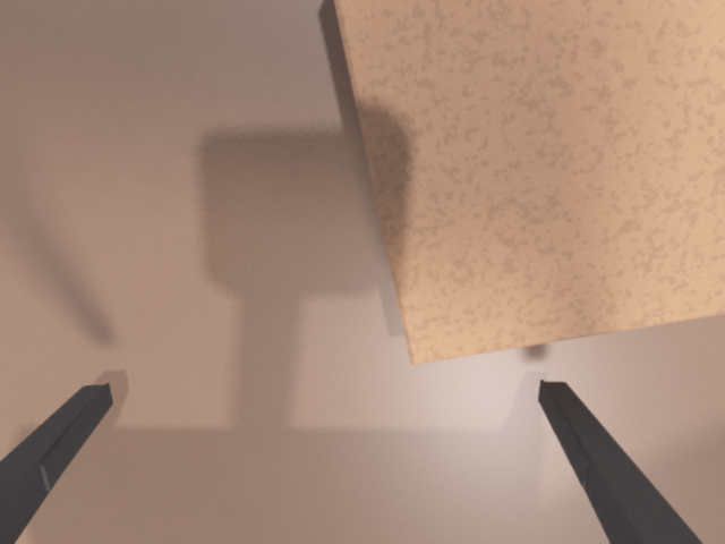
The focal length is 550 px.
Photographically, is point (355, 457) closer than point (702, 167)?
No

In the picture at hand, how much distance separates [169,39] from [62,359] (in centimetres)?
8.4

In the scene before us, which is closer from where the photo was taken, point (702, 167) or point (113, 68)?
point (702, 167)

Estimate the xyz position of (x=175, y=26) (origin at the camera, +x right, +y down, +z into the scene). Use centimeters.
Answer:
(-3.8, -5.0, 11.2)

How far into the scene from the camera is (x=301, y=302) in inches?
5.23

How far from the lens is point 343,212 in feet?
0.409

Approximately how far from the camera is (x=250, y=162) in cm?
12.1

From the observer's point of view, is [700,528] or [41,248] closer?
[41,248]

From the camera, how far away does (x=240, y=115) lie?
0.387ft

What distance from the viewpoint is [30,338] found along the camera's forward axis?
140mm

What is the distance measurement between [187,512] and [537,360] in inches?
4.20

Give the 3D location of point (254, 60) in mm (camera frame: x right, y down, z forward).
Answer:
(-22, -44, 114)

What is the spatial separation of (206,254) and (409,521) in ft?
0.306

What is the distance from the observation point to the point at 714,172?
91 mm

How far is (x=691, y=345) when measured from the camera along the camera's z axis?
132 mm

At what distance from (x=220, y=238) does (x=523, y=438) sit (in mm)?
92

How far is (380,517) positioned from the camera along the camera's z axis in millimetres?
156

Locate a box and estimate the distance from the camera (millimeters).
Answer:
[543,164], 91 millimeters
